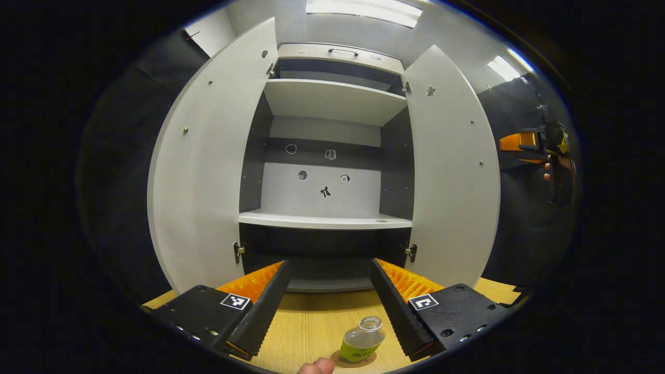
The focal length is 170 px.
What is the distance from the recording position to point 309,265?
0.501 m

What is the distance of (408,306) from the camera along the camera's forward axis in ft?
0.214

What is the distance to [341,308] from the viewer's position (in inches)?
15.20

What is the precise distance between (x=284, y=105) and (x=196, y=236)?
539 millimetres

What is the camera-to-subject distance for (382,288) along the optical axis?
10.5 cm

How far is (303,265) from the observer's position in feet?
1.621

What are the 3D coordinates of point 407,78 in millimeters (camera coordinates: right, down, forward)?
(242, -431, 406)

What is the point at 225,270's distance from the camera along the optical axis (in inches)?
8.93

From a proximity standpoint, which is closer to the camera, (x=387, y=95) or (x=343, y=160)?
(x=387, y=95)

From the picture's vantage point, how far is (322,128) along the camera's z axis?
2.044ft

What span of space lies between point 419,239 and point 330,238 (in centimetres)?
34.6

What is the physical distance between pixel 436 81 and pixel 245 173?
0.576 meters

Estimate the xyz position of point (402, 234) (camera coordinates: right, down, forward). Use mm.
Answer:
(201, 153, 467)

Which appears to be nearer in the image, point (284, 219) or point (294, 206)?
point (284, 219)

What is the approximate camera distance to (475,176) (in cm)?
22.9

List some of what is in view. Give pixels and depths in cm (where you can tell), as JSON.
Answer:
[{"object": "bottle", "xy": [360, 340]}, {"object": "cabinet", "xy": [327, 172], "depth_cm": 63.5}, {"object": "round brown coaster", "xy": [354, 359]}]

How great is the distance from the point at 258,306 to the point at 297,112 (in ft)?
2.143

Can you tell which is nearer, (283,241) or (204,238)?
(204,238)
